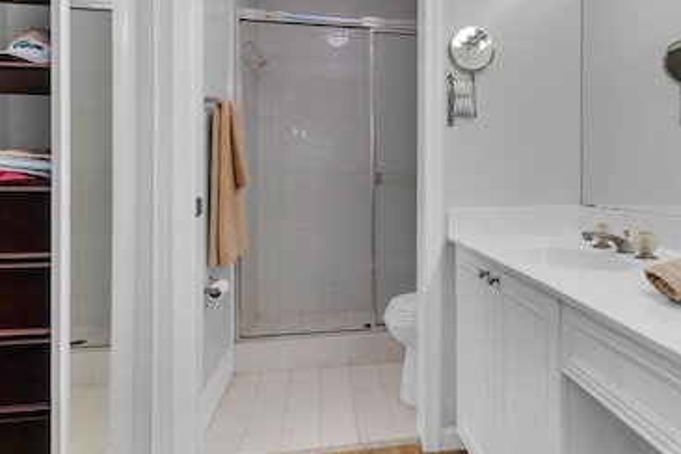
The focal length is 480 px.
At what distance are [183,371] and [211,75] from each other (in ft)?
3.63

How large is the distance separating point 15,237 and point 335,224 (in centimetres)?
233

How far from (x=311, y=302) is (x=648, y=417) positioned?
2619 mm

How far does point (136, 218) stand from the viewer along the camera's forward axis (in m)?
1.65

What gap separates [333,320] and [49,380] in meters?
2.13

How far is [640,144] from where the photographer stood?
1489 millimetres

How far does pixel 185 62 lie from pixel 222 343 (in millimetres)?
1349

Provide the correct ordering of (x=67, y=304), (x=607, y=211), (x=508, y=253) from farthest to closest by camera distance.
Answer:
1. (x=607, y=211)
2. (x=508, y=253)
3. (x=67, y=304)

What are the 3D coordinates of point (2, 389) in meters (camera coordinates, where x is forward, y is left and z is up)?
(1.05, 0.61, -0.29)

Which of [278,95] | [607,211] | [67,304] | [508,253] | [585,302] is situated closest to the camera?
[585,302]

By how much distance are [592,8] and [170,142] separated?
5.25 ft

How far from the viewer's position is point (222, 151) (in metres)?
2.05

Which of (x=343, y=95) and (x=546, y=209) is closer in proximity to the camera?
(x=546, y=209)

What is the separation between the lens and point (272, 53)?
10.0 feet

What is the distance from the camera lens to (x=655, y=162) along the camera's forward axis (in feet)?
4.73

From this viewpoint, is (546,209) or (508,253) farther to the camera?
(546,209)

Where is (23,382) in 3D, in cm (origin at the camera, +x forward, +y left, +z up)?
(105, 57, -28)

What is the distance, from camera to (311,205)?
3.25 metres

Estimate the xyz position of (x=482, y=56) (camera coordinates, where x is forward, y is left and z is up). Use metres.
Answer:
(1.67, -0.53, 0.63)

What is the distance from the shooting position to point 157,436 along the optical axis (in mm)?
1799

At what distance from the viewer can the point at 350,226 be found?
326 cm

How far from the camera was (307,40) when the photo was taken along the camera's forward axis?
3.06 metres

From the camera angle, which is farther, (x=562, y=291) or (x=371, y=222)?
(x=371, y=222)
